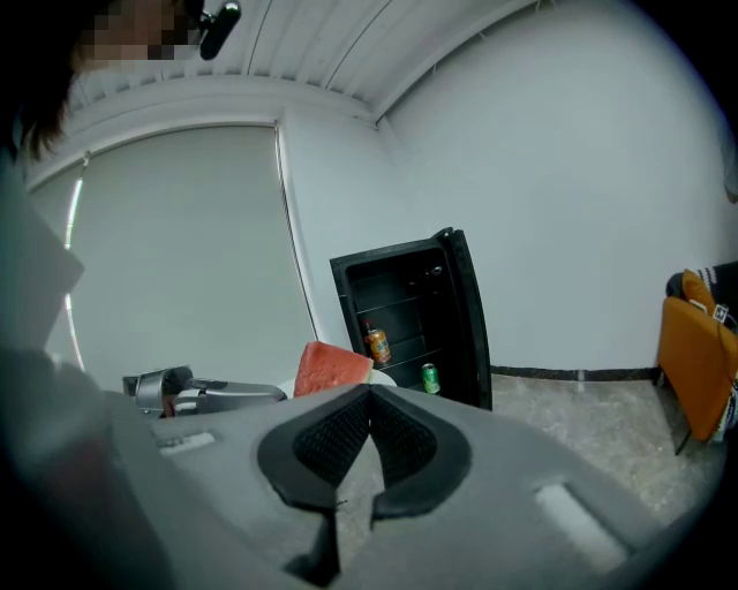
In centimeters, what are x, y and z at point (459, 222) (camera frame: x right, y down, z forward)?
(67.4, -55.9, 117.7)

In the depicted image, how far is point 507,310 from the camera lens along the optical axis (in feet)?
3.47

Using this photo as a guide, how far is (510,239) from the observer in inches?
36.83

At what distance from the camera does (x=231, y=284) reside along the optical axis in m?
0.85

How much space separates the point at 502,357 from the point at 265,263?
1.83m

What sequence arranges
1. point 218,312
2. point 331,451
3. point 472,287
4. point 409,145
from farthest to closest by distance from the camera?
point 409,145 > point 218,312 > point 472,287 > point 331,451

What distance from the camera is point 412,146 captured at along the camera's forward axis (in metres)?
1.25

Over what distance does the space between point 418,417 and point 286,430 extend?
52 millimetres

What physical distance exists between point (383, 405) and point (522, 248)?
131.0 cm

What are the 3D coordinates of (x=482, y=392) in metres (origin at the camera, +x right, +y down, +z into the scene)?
(0.376, 0.320, 0.482)

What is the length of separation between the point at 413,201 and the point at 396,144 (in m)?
0.62

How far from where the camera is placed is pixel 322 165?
1.03m

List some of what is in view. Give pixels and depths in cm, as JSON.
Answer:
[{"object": "fridge", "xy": [404, 304], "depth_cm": 80.3}, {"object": "watermelon", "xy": [331, 368], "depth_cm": 14.9}]

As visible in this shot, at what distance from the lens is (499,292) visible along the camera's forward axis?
107.7 centimetres

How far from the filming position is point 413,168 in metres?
1.31

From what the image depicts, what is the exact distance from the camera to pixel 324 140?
105.7 centimetres

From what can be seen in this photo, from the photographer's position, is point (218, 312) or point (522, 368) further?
point (522, 368)

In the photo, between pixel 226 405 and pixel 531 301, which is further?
pixel 531 301
